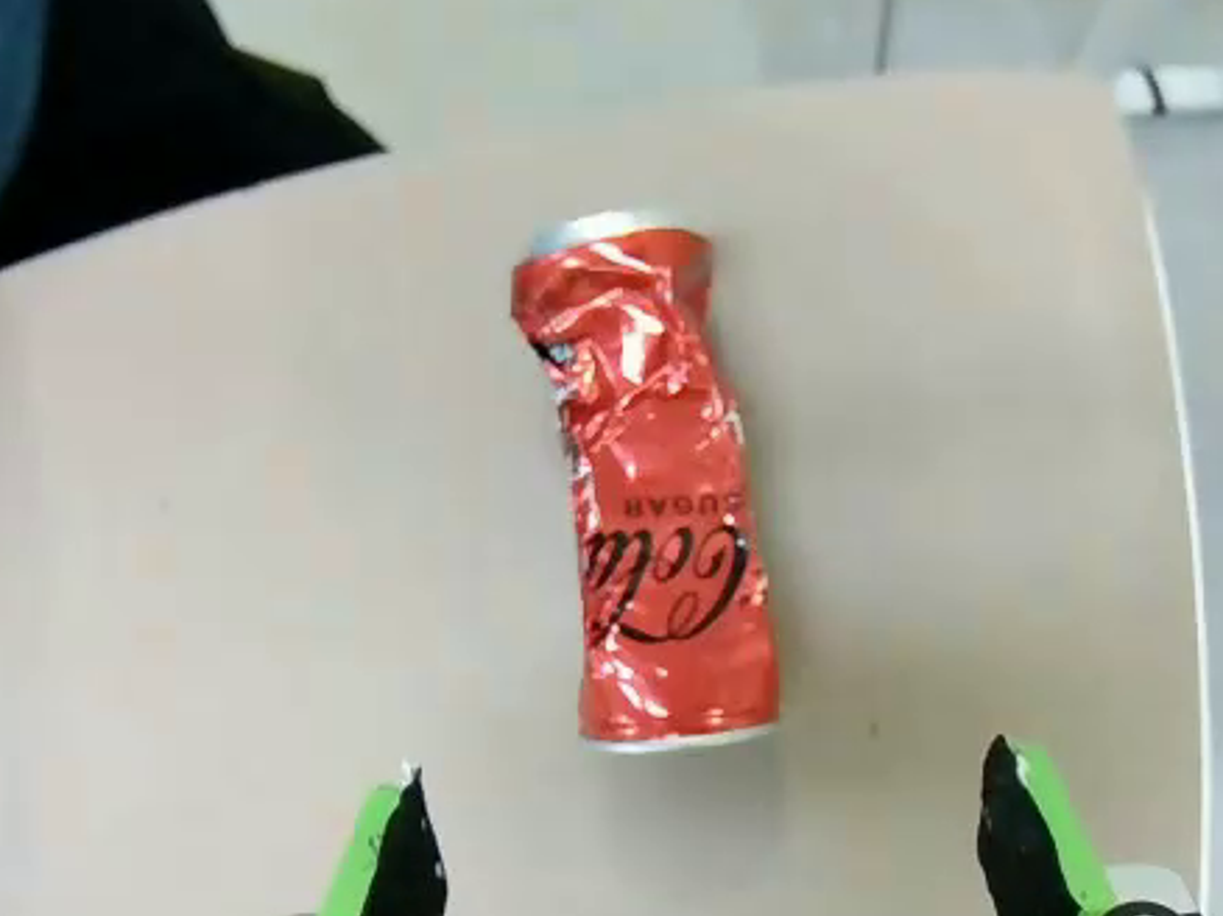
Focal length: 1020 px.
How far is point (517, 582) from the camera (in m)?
0.28
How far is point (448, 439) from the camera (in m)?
0.28
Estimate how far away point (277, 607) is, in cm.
29.2
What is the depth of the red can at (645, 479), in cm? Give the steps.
Real span: about 12.3 cm
Edges: (603, 216), (688, 743)
Apparent span = sqrt((688 - 603)^2 + (743 - 216)^2) = 534 px
Depth = focal length * real span / apparent span = 1020 * 12.3 / 534 = 23.5 cm
